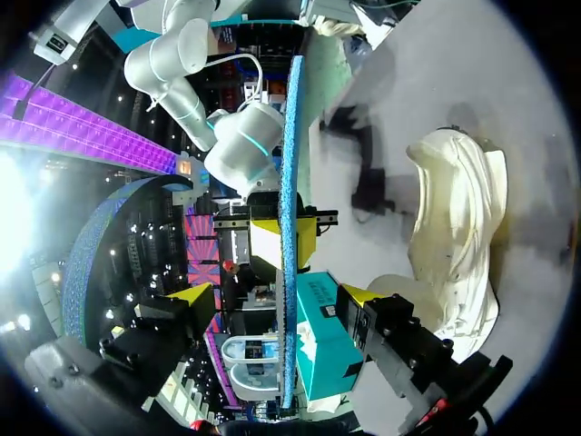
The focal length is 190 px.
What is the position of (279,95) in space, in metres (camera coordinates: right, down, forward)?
(-0.146, -3.642, 4.937)

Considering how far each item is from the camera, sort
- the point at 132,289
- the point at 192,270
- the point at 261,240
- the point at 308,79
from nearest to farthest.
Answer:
the point at 261,240 → the point at 308,79 → the point at 132,289 → the point at 192,270

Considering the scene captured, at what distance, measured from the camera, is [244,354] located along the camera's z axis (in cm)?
438.5

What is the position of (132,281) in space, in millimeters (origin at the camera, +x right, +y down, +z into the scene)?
(-4204, 1769, 3910)

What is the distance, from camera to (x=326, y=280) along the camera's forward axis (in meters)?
0.64

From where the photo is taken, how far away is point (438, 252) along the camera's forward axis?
0.15 m

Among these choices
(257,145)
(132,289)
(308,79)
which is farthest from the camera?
(132,289)

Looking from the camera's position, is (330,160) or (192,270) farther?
(192,270)

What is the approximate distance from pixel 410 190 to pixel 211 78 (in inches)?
281.85

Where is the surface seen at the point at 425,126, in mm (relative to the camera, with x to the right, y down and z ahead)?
(214, -138, 209)

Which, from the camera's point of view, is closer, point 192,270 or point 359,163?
point 359,163

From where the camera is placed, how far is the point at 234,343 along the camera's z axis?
4549 mm

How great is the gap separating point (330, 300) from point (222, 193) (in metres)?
6.34

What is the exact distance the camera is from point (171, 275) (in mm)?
5862

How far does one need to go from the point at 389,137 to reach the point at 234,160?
0.29 metres

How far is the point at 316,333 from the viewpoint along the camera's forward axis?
0.37 m

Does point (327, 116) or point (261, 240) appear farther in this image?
point (327, 116)

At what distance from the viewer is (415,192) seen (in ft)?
0.84

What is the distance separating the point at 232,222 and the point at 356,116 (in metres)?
0.42

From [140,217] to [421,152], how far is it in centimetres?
596.7

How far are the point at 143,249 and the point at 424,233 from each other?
20.431ft

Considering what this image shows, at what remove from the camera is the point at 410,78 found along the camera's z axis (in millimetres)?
203

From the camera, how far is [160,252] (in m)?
5.37
